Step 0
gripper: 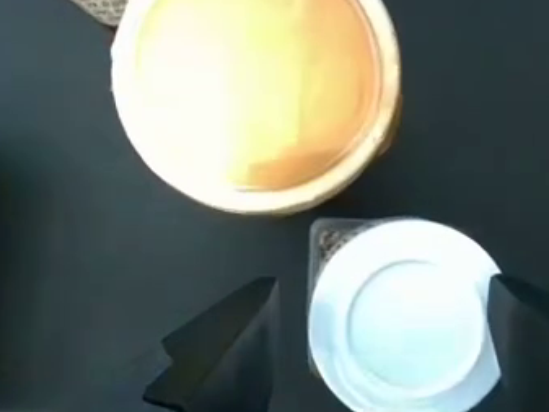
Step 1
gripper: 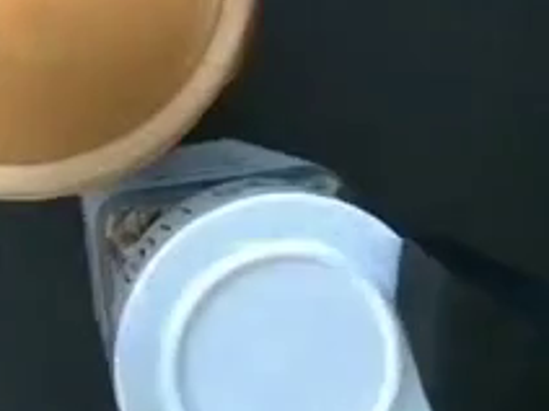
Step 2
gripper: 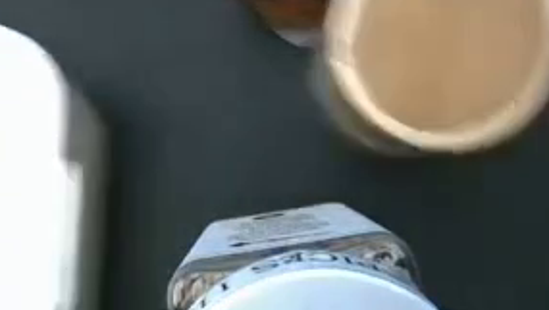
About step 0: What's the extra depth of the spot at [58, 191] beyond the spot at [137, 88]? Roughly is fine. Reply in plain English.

The camera's distance to the spot at [58, 191] is greater than its distance to the spot at [137, 88] by 0.11 meters.

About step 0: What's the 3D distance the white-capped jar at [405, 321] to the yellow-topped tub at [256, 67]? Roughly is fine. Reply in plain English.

Taking depth into account, the white-capped jar at [405, 321] and the yellow-topped tub at [256, 67] are 0.06 meters apart.

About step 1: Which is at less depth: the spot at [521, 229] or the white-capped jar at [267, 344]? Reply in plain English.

Measured from the camera, the closer of the spot at [521, 229] and the white-capped jar at [267, 344] is the white-capped jar at [267, 344].

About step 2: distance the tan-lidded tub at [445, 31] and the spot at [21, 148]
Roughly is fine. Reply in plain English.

The tan-lidded tub at [445, 31] and the spot at [21, 148] sit about 0.14 meters from each other.

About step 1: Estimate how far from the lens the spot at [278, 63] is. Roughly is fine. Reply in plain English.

The spot at [278, 63] lies at roughly 0.22 meters from the camera.

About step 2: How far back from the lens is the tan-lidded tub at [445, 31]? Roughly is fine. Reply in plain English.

From where the picture was taken, the tan-lidded tub at [445, 31] is about 0.17 meters away.

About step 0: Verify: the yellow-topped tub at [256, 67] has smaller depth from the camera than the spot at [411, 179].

yes

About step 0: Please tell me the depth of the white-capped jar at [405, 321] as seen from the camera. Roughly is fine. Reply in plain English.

The photo places the white-capped jar at [405, 321] at a depth of 0.11 meters.

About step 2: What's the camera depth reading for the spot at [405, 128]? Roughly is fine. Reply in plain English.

The camera depth at the spot at [405, 128] is 0.17 meters.

